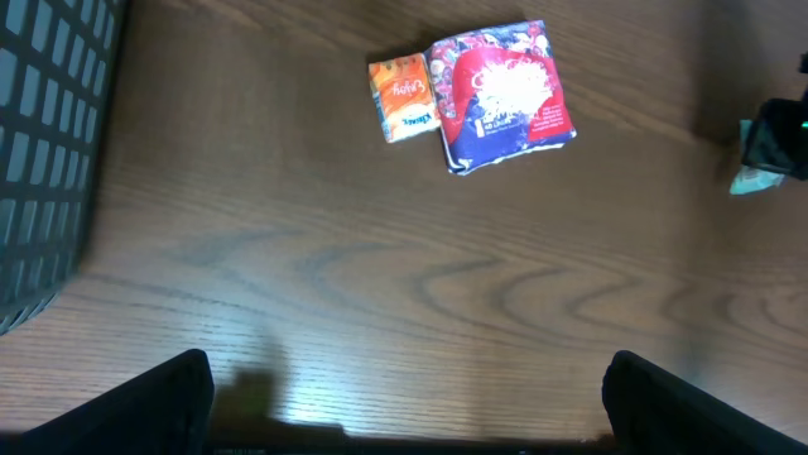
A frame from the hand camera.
The orange packet located at (399,77) — how wide is it in reality in mm? Answer: I'd put it at 53 mm.
How far does the orange packet located at (399,77) lie from the point of view of this shot in mm? Answer: I'd estimate 389 mm.
